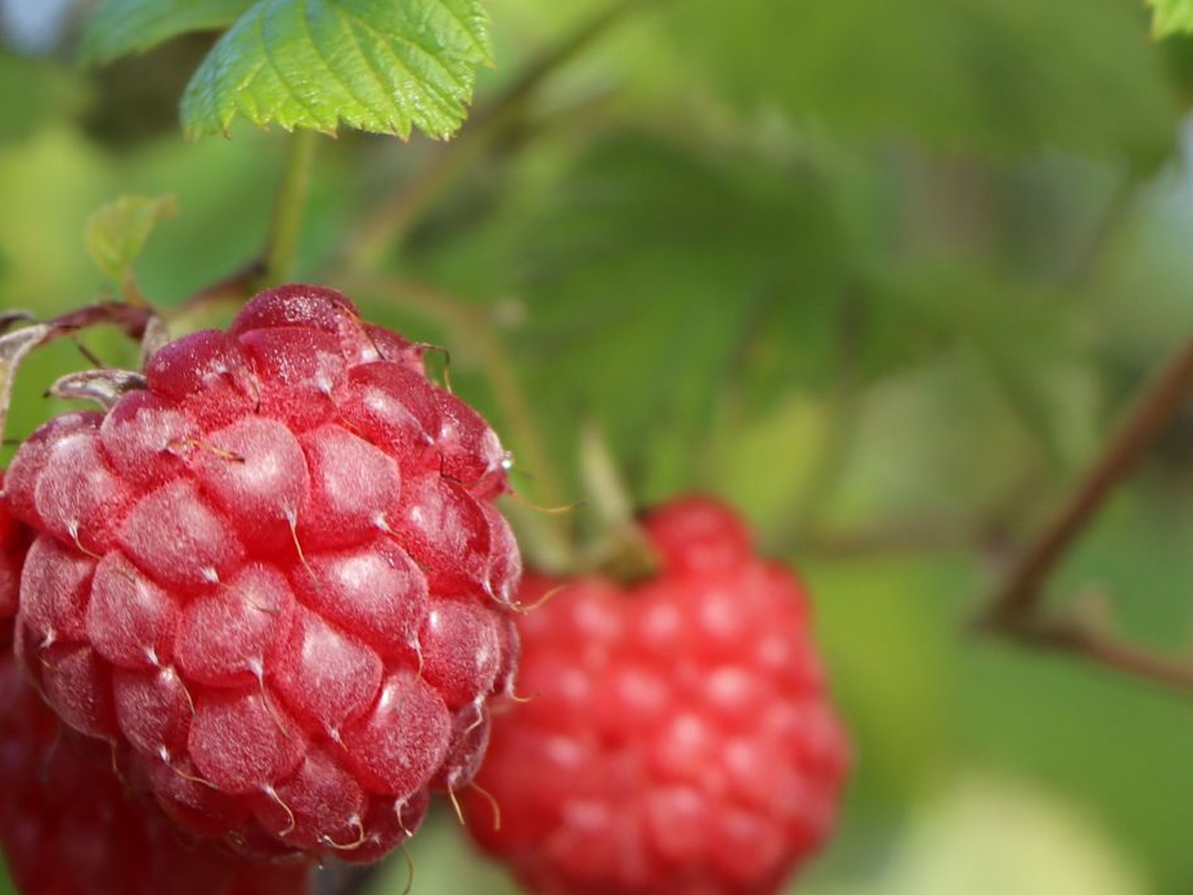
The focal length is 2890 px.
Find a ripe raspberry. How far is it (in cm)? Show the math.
Pixel: (277, 580)
Opposite edges: (211, 332), (350, 858)
Apparent span = √((350 − 211)² + (858 − 332)²) = 544 px
Real span ≈ 2.0 cm
Depth = focal length × real span / apparent span = 2890 × 2.0 / 544 = 10.6 cm
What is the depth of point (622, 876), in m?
0.14
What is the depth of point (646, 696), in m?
0.14
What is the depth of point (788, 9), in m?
0.16
